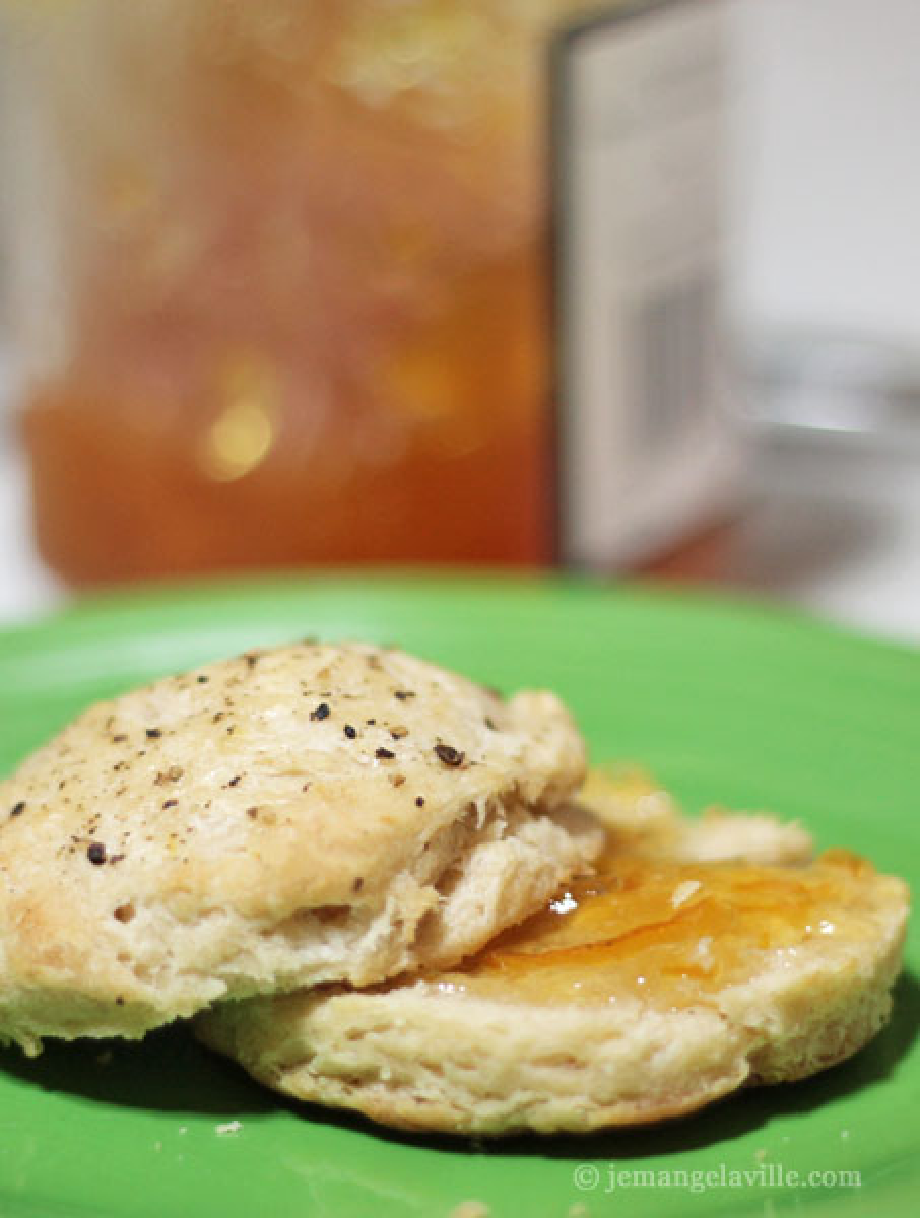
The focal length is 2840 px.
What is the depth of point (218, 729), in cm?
26.7
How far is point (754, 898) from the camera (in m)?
0.27
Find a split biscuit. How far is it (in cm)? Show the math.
Location: (606, 989)
Edge pixels: (252, 1074), (904, 916)
Span in the image = √((904 − 252)² + (1074 − 916)²) = 671 px
Real span ≈ 6.0 cm
Depth = focal length × real span / span in the image = 2840 × 6.0 / 671 = 25.4 cm
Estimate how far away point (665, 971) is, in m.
0.26
